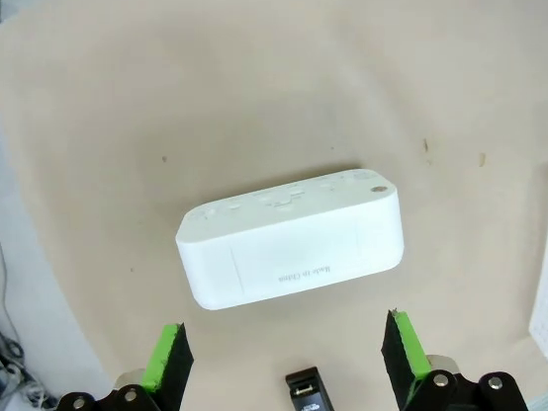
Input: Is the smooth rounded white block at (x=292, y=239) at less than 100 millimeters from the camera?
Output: Nope
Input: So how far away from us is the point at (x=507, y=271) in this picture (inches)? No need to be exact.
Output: 12 inches
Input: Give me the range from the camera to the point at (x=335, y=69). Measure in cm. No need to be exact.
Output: 23 centimeters
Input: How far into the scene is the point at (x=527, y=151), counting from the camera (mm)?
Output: 264 millimeters
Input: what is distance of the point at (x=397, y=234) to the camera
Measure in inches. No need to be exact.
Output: 8 inches
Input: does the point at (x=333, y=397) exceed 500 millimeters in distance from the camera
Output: Nope
